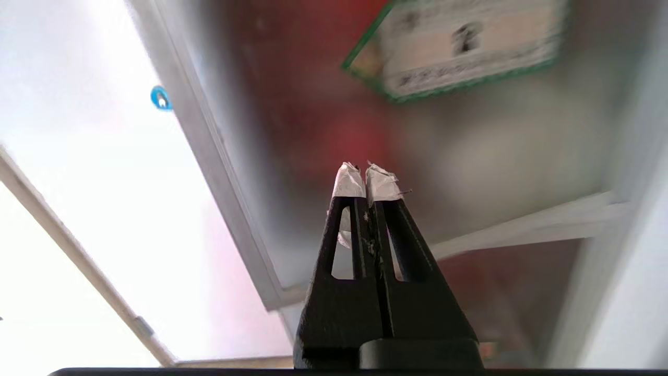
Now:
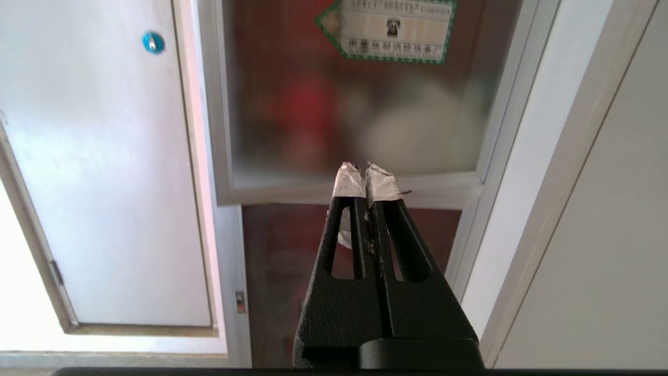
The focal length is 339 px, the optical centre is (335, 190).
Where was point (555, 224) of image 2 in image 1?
out of view
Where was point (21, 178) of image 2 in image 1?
[87, 253]
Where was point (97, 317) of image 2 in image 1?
[191, 357]
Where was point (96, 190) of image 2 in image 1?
[154, 253]
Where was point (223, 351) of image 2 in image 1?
hidden
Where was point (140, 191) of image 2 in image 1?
[196, 248]
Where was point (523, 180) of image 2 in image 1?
out of view
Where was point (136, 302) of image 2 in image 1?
[221, 342]
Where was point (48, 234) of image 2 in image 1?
[126, 296]
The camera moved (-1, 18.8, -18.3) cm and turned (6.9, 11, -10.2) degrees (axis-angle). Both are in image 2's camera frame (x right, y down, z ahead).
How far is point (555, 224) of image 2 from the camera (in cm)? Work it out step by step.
In image 1: out of view, so can't triangulate
Depth by eye ≈ 68.5 cm
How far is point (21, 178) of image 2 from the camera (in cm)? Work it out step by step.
In image 1: (87, 253)
Lens distortion: too large to triangulate
Depth by eye ≈ 101.7 cm
